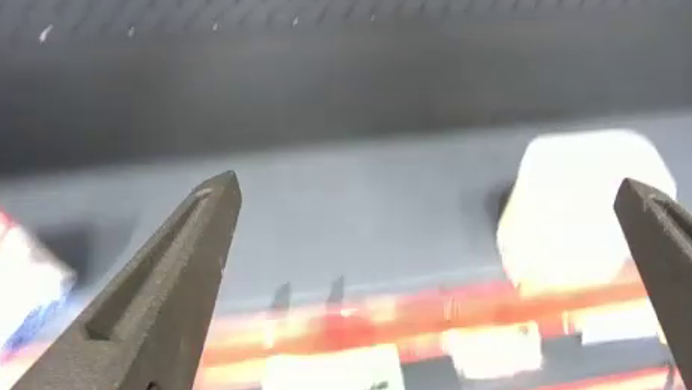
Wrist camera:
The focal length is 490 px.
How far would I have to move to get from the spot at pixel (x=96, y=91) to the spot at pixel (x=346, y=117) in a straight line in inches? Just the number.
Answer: 8.6
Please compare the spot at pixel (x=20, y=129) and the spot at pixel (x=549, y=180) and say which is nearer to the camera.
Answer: spot at pixel (x=549, y=180)
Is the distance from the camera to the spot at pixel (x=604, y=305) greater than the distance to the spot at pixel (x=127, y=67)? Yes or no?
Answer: No
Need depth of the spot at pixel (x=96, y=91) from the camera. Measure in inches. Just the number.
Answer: 17.6
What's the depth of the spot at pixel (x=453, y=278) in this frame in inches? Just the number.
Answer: 12.8
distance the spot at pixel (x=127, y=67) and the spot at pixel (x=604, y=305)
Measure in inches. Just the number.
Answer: 17.4
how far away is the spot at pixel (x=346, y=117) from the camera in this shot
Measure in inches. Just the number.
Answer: 16.5
